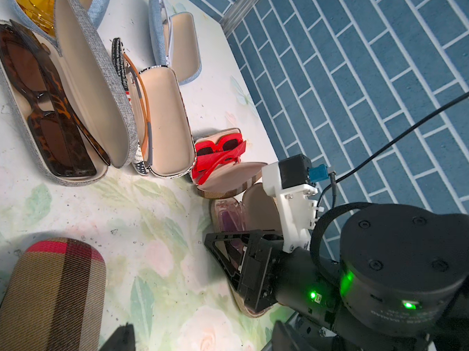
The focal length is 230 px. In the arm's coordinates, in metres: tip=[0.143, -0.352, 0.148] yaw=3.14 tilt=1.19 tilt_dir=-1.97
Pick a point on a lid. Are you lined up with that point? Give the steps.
Lid: at (107, 117)
Going straight down, the gripper lands at: (95, 336)
Error right in the picture ~ -0.036 m, after correcting for the viewing angle (in raw pixels, the point is right of the landing spot)
Error up in the picture ~ 0.162 m
Picture right, in the arm's axes = (cos(yaw), sin(yaw)) = (cos(3.14), sin(3.14)) = (-1.000, 0.002)
Picture up, in the arm's axes = (-sin(yaw), cos(yaw)) = (-0.002, -1.000)
Move = error right * picture right + error up * picture up = -0.036 * (-1.000, 0.002) + 0.162 * (-0.002, -1.000) = (0.036, -0.162) m
Target = tip + move = (0.143, -0.352) + (0.036, -0.162) = (0.179, -0.514) m
Length of the move = sqrt(0.036**2 + (-0.162)**2) = 0.166 m
Lined up (within 0.02 m)? 0.166 >= 0.02, so no
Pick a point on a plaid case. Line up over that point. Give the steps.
Plaid case: at (44, 334)
Going straight down, the gripper lands at: (95, 336)
Error right in the picture ~ -0.032 m
Error up in the picture ~ 0.000 m
Picture right, in the arm's axes = (cos(yaw), sin(yaw)) = (cos(3.14), sin(3.14)) = (-1.000, 0.002)
Picture up, in the arm's axes = (-sin(yaw), cos(yaw)) = (-0.002, -1.000)
Move = error right * picture right + error up * picture up = -0.032 * (-1.000, 0.002) + 0.000 * (-0.002, -1.000) = (0.032, 0.000) m
Target = tip + move = (0.143, -0.352) + (0.032, 0.000) = (0.175, -0.352) m
Length of the move = sqrt(0.032**2 + 0.000**2) = 0.032 m
Already lined up (within 0.02 m)? 0.032 >= 0.02, so no
